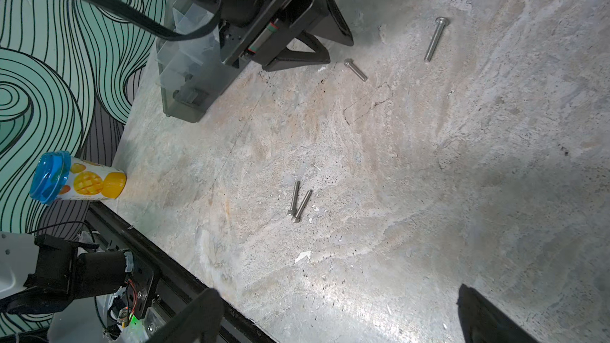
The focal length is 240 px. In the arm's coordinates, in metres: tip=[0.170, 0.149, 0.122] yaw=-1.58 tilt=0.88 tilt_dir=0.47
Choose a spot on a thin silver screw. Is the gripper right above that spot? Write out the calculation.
Thin silver screw: pixel (297, 216)
Spot straight below the gripper: (405, 272)
Offset right in the image ≈ -0.111 m
Offset up in the image ≈ 0.046 m
Image right, in the arm's axes = (cos(yaw), sin(yaw)) = (cos(-1.58), sin(-1.58)) = (-0.009, -1.000)
Image up, in the arm's axes = (-sin(yaw), cos(yaw)) = (1.000, -0.009)
Move = offset right · image right + offset up · image up = -0.111 · (-0.009, -1.000) + 0.046 · (1.000, -0.009) = (0.047, 0.111) m
Target = tip + move = (0.170, 0.149) + (0.047, 0.111) = (0.217, 0.260) m
Length of the move = √(0.047² + 0.111²) = 0.121 m
Lined up (within 0.02 m)? 0.121 ≥ 0.02, so no
